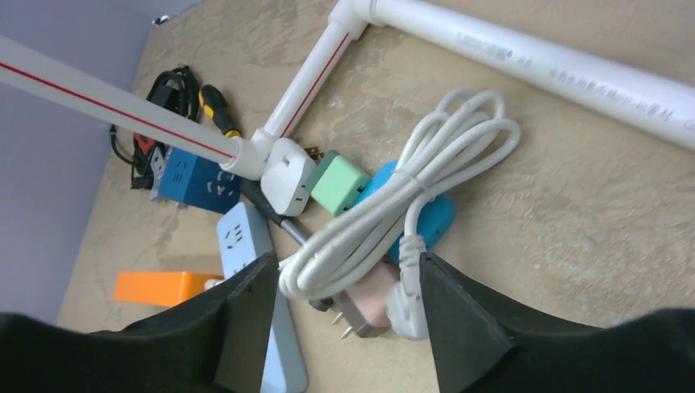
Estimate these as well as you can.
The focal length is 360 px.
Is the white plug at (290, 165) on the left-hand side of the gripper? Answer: Yes
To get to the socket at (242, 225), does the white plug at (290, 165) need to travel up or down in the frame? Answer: Down
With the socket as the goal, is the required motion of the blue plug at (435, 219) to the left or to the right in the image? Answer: Left
